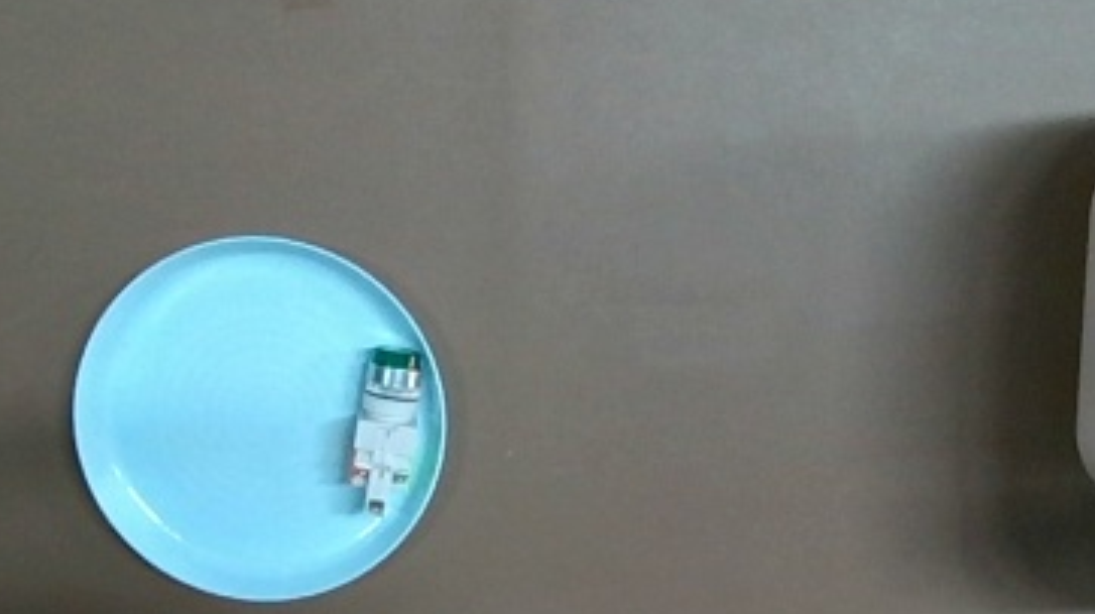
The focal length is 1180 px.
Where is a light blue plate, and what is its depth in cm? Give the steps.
Position in the image: (216, 394)
Edges: (74, 418), (443, 418)
Size in pixels = 443 − 74 = 369 px
Real size ≈ 18.5 cm
Distance from the camera = focal length × real size / size in pixels = 1180 × 18.5 / 369 = 59.2 cm
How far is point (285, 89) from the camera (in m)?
0.565
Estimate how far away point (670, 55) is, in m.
0.564
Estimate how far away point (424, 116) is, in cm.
56.9
